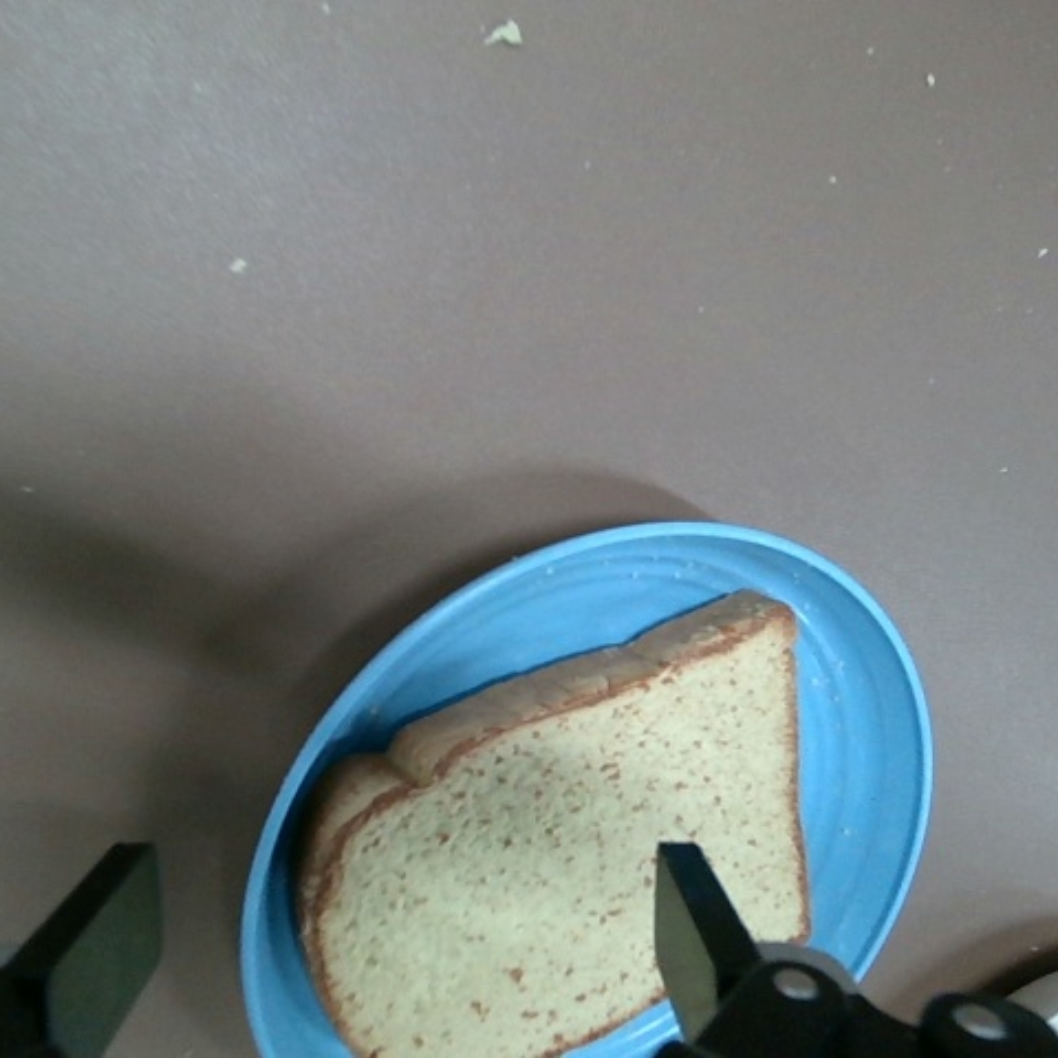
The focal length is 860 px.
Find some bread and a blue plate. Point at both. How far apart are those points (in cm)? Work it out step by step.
Bread: pixel (472, 893), depth ~ 21.6 cm
Blue plate: pixel (585, 594), depth ~ 21.6 cm
Difference across the image ~ 8.1 cm
Depth difference = 21.6 - 21.6 = 0.0 cm
Total distance = sqrt(difference across the image**2 + depth difference**2) = sqrt(8.1**2 + 0.0**2) = 8.1 cm
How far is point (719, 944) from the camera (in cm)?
11.6
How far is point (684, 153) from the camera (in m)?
0.203
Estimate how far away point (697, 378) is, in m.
0.220
